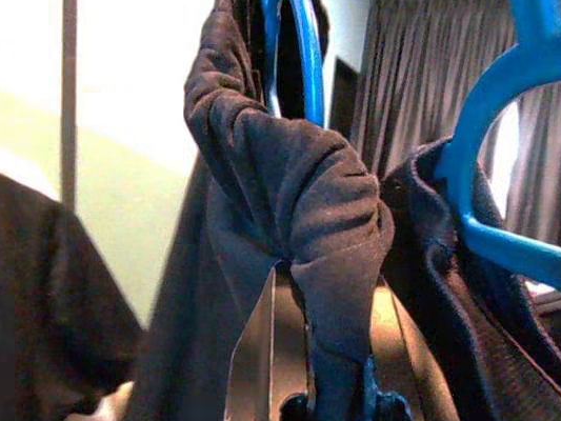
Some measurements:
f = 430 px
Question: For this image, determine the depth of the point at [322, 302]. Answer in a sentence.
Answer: The z-distance from the camera to the point at [322, 302] is 2.9 in.

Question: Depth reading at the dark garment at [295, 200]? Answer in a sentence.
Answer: The z-distance from the camera to the dark garment at [295, 200] is 3.6 in.

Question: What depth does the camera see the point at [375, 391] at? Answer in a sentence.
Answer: The point at [375, 391] appears at a camera distance of 2.6 in.

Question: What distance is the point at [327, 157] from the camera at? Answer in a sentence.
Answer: In camera coordinates, the point at [327, 157] has a depth of 3.6 in.

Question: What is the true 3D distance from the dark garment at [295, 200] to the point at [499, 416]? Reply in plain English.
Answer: Straight-line distance, the dark garment at [295, 200] to the point at [499, 416]: 2.1 in.

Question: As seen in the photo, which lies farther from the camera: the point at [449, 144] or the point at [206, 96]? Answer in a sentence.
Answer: Ranking the point at [449, 144] and the point at [206, 96] by depth, the farther comes out as the point at [206, 96].

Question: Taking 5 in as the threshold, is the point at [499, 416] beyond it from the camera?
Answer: Nope.

